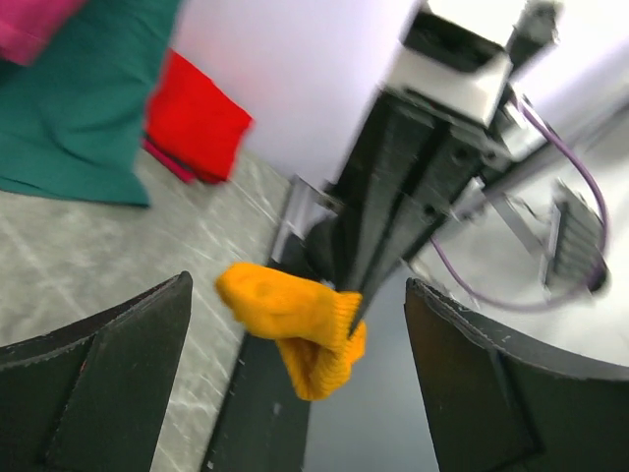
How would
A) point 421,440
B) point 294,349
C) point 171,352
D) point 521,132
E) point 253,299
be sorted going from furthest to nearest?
1. point 421,440
2. point 521,132
3. point 294,349
4. point 253,299
5. point 171,352

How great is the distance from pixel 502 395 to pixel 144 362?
91 millimetres

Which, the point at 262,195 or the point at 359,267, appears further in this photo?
the point at 262,195

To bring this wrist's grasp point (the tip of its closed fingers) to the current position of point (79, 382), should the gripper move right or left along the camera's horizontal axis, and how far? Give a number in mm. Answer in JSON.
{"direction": "left", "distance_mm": 42}

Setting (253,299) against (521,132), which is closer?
(253,299)

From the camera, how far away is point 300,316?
0.16 metres

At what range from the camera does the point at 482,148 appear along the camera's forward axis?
186 mm

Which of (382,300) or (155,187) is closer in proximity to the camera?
(155,187)

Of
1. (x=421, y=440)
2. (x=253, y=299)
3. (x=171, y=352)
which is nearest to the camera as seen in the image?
(x=171, y=352)

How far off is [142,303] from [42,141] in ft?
1.49

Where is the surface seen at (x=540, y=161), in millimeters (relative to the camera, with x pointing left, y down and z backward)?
(-414, -140, -695)

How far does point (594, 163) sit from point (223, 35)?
79.0cm

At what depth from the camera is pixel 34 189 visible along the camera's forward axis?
42.2 cm

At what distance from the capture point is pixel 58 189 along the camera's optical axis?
1.435 feet

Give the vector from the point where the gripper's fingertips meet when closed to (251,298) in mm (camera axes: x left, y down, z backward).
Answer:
(19, 7, -7)

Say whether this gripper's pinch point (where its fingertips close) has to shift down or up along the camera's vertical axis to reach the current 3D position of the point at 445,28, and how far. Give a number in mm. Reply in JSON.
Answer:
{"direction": "up", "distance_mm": 107}

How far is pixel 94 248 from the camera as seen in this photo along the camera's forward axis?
43.5cm

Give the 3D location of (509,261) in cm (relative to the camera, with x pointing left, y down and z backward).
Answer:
(-49.5, 5.7, -96.5)

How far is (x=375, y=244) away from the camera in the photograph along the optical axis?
0.662 feet

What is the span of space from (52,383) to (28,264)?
38.6 centimetres

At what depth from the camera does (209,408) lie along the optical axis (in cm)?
41.9

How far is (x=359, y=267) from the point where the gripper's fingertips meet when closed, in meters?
0.06

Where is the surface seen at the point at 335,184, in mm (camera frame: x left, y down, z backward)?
(-15, -36, -255)

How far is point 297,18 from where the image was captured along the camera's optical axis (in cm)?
64.8

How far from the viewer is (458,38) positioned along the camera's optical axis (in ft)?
0.55

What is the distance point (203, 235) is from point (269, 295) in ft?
1.40

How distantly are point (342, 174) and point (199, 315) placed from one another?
31.2 centimetres
